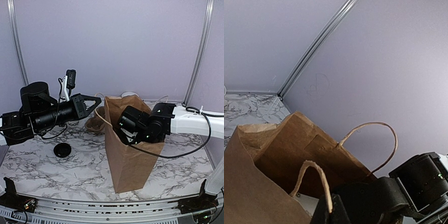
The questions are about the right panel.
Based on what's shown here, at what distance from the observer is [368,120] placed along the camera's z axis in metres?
0.734

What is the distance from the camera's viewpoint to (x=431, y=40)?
0.592 m

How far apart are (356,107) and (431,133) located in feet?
1.134

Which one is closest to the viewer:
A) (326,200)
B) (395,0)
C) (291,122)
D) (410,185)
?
(326,200)

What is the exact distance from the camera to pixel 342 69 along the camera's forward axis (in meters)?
0.776

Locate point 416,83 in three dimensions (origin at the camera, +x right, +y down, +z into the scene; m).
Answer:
(0.328, -0.117, 0.635)

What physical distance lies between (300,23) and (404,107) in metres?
0.567

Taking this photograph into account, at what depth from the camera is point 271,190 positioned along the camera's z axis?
0.148 meters

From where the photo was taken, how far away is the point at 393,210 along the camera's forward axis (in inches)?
5.80

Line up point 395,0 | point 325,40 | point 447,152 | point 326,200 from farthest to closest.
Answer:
point 325,40 > point 395,0 > point 447,152 > point 326,200

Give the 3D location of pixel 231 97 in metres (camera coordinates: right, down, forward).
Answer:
(-0.430, -0.062, 0.613)

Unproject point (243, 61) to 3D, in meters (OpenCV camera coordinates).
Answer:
(-0.370, -0.205, 0.594)

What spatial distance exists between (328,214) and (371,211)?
0.098 m

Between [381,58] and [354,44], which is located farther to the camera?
[354,44]

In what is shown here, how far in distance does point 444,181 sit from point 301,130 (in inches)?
9.09

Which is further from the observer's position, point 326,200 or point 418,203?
point 418,203

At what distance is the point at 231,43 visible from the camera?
497 mm

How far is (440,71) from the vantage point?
1.925ft

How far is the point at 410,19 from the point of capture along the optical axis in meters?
0.623

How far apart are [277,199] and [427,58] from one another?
0.700 m

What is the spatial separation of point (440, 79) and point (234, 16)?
0.789 metres

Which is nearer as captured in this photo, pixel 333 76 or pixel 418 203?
pixel 418 203

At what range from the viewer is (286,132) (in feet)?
0.884
